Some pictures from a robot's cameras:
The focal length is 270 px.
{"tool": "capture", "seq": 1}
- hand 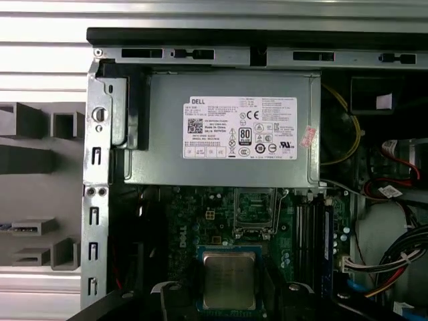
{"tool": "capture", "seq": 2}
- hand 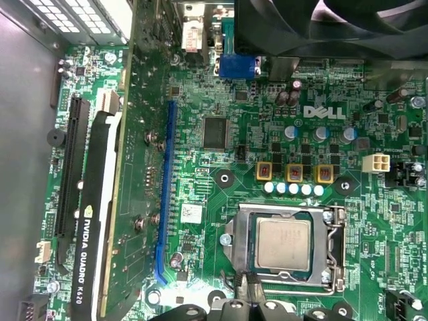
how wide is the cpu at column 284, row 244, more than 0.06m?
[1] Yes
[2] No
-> 2
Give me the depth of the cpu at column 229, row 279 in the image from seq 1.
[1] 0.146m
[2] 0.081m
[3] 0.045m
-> 1
